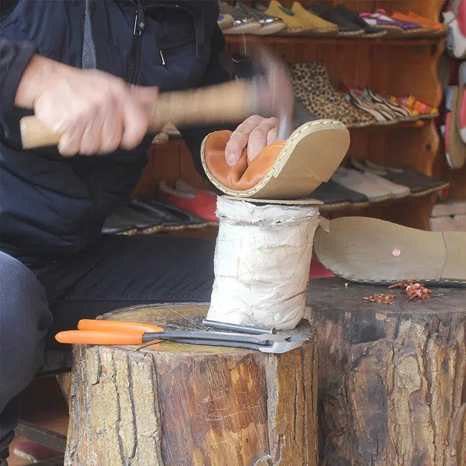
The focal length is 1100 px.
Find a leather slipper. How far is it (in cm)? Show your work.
Position in the image: (279, 163)
Endpoints: (207, 176), (347, 150)
Size in pixels = sqrt((347 - 207)^2 + (176 - 150)^2) = 142 px
True size ≈ 14.8 cm
Distance from the camera = focal length * true size / size in pixels = 1100 * 14.8 / 142 = 114.6 cm
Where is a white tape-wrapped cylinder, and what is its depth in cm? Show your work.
Position in the image: (262, 263)
Endpoints: (251, 324), (272, 204)
Size in pixels = sqrt((272 - 251)^2 + (324 - 204)^2) = 122 px
True size ≈ 13.1 cm
Distance from the camera = focal length * true size / size in pixels = 1100 * 13.1 / 122 = 118.1 cm
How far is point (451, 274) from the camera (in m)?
1.420
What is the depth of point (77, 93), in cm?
107.9
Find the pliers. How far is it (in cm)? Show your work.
Position in the image: (180, 336)
Endpoints: (58, 332), (303, 342)
Size in pixels = sqrt((303 - 58)^2 + (342 - 332)^2) = 245 px
True size ≈ 25.3 cm
Distance from the camera = focal length * true size / size in pixels = 1100 * 25.3 / 245 = 113.6 cm
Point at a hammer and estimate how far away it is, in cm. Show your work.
Position in the image: (205, 103)
Endpoints: (21, 137), (291, 90)
Size in pixels = sqrt((291 - 21)^2 + (137 - 90)^2) = 274 px
True size ≈ 29.4 cm
Distance from the camera = focal length * true size / size in pixels = 1100 * 29.4 / 274 = 118.0 cm
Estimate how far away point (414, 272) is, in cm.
142.7
